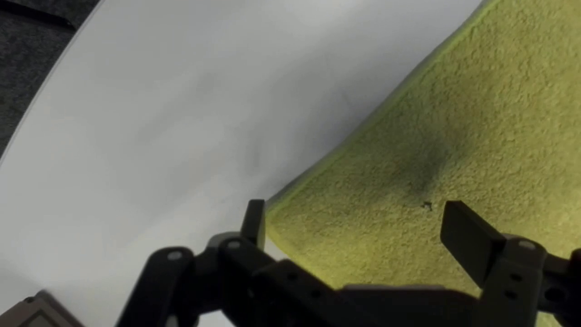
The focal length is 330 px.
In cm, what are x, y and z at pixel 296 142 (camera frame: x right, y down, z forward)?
(0.3, -1.3, 18.4)

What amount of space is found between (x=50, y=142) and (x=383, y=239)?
0.20 metres

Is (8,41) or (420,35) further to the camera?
(8,41)

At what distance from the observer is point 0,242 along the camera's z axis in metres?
0.21

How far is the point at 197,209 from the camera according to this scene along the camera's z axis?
19.8cm

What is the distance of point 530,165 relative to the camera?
176 mm

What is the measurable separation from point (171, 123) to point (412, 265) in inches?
6.35

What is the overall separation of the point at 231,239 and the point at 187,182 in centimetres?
9.0

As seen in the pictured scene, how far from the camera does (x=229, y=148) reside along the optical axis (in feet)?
0.62

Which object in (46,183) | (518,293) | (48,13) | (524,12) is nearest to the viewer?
(518,293)

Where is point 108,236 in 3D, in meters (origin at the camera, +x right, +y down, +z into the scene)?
(-0.114, 0.044, 0.207)

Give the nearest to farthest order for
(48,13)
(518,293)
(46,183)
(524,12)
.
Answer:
(518,293), (524,12), (46,183), (48,13)

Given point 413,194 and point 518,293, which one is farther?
point 413,194

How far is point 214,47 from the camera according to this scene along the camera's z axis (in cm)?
17.5

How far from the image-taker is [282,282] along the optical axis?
88mm

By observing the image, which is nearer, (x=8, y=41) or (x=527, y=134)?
(x=527, y=134)

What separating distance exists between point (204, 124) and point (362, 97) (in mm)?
88

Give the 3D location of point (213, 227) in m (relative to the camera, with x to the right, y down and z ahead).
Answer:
(-0.047, 0.037, 0.200)

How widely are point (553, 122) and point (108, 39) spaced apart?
0.775ft

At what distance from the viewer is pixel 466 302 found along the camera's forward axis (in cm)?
9.0

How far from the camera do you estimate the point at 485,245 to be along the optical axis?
126 mm

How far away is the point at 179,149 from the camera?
0.624ft

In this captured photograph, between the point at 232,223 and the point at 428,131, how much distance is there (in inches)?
4.80
